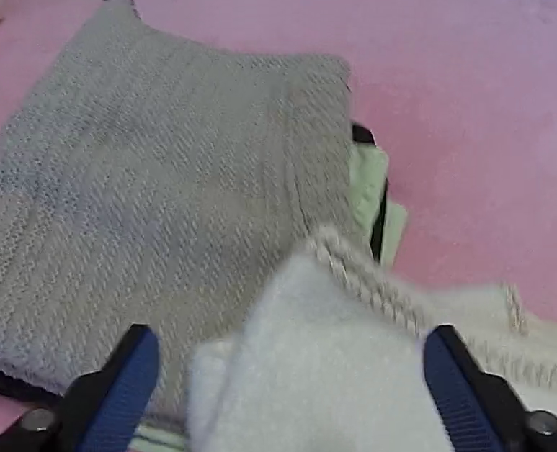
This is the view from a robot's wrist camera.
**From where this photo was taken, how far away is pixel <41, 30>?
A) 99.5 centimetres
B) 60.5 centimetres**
B

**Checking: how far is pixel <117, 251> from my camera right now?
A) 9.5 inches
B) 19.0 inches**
A

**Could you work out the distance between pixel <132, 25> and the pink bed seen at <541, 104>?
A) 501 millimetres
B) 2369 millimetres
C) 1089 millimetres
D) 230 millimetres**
A

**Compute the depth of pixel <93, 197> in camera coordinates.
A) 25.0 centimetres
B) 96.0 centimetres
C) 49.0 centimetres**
A

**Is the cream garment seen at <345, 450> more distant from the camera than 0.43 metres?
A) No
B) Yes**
A

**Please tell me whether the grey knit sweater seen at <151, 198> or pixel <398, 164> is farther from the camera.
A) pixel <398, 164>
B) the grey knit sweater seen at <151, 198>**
A

